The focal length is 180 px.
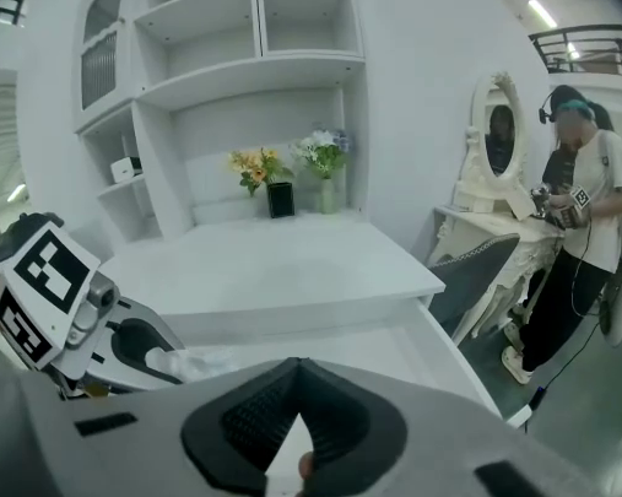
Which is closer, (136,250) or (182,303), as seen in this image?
(182,303)

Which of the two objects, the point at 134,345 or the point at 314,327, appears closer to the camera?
the point at 134,345

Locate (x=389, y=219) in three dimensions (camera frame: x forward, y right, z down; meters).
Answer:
(0.916, 0.400, -0.154)

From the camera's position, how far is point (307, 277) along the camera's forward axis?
347mm

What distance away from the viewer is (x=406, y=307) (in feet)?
1.19

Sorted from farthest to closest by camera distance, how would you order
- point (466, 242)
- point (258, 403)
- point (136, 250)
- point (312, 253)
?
1. point (466, 242)
2. point (136, 250)
3. point (312, 253)
4. point (258, 403)

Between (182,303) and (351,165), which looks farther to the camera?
(351,165)

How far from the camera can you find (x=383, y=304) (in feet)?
1.23

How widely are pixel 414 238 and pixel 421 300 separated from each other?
2.469ft

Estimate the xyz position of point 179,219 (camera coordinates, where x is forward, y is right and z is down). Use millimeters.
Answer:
(642, -520, -128)

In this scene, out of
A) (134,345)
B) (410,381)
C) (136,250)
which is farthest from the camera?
(136,250)

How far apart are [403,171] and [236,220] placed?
79.6cm

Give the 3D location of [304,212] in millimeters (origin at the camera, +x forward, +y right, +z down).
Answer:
(743, -24, -144)

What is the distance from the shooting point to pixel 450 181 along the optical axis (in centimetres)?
85.9

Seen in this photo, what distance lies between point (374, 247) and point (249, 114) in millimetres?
690

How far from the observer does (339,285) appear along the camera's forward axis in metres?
0.32

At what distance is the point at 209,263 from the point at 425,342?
510 mm

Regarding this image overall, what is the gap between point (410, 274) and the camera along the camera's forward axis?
0.34 m

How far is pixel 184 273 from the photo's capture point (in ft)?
1.26

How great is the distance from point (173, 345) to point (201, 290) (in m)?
0.18

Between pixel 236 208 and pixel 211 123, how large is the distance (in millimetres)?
372

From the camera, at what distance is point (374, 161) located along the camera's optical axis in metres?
0.55

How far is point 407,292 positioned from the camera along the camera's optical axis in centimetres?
29.7
